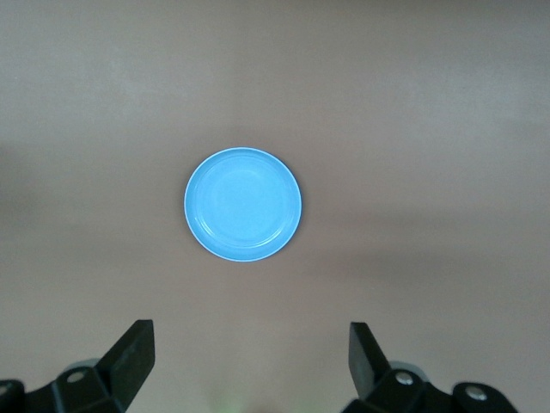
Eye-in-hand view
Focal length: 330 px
the plate seen at x=243, y=198 along-axis offset from fingertips	16.6 inches
the plate seen at x=243, y=198 offset from gripper (L/R)	left 1.7 inches
Gripper-view vertical move to the plate seen at x=243, y=198	up
